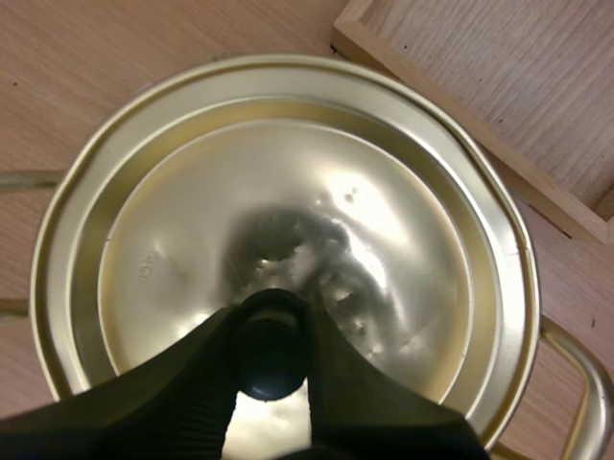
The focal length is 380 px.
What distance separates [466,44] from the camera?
176 millimetres

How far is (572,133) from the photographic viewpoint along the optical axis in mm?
180

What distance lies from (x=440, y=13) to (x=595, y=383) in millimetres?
163

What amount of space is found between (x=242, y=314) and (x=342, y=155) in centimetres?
6.1

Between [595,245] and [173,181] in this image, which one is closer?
[173,181]

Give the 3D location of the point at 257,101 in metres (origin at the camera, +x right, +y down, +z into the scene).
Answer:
(-0.018, -0.041, 0.119)

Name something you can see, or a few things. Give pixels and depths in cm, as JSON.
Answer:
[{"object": "lid knob", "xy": [273, 357], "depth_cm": 10.4}]

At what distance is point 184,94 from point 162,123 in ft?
0.039

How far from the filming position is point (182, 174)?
0.418ft

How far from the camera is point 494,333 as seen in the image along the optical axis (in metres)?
0.126

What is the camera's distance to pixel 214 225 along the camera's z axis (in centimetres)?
13.0

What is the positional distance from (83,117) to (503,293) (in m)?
0.211

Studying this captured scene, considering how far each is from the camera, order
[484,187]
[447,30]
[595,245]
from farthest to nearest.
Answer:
[595,245], [447,30], [484,187]

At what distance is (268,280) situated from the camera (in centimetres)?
13.2

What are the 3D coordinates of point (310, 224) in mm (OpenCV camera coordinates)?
(-1, -1, 128)

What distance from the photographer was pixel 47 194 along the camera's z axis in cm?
20.0

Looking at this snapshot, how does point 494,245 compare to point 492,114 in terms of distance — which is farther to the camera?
point 492,114

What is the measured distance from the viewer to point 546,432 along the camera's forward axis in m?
0.212
